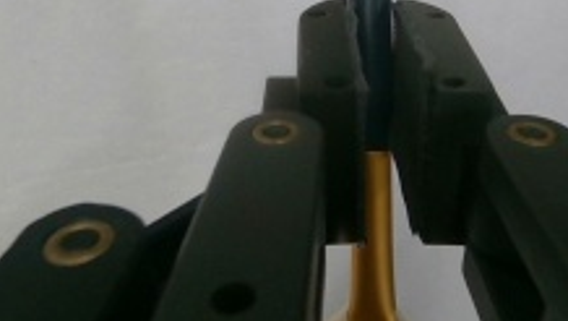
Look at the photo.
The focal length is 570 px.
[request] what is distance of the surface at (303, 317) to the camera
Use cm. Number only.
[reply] 5.5
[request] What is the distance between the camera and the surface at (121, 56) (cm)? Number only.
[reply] 17.4
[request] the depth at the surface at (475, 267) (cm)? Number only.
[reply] 8.6
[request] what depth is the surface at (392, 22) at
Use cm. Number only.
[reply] 11.3
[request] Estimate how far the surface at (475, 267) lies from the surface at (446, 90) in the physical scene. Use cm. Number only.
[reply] 2.7
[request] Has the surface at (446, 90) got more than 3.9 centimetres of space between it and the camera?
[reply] Yes.
